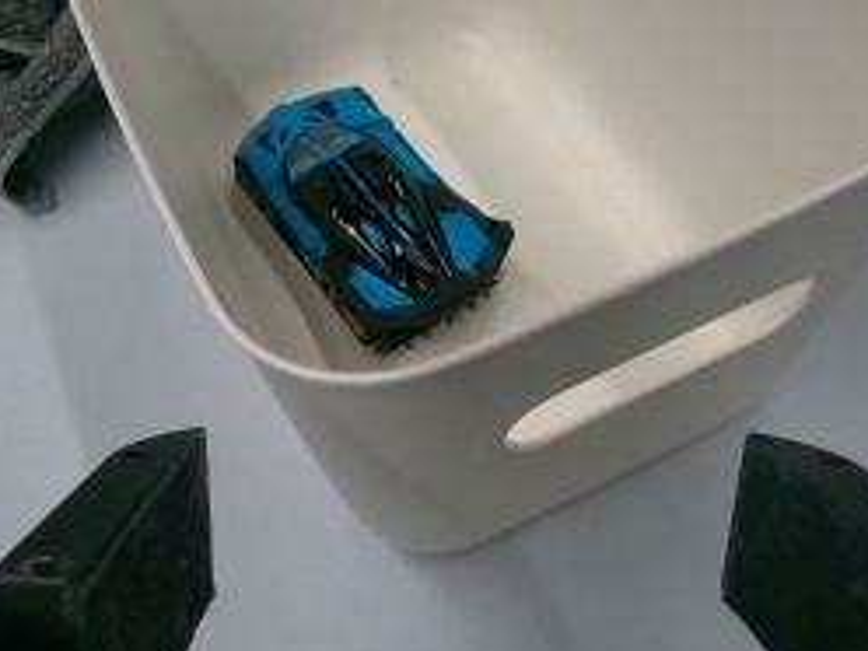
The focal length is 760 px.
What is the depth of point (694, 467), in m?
0.268
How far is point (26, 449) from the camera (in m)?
0.309
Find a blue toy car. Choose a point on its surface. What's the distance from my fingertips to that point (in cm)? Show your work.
Where the fingertips would meet: at (454, 478), depth ≈ 11.2 cm
Blue toy car: at (372, 218), depth ≈ 29.3 cm
Forward = object depth - fingertip depth = 29.3 - 11.2 = 18.1 cm
Right of the fingertips ≈ -1.7 cm
Down from the fingertips ≈ -8.7 cm
Straight-line distance = sqrt(forward^2 + right^2 + down^2) = sqrt(18.1^2 + (-1.7)^2 + (-8.7)^2) = 20.2 cm
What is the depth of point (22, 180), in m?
0.362
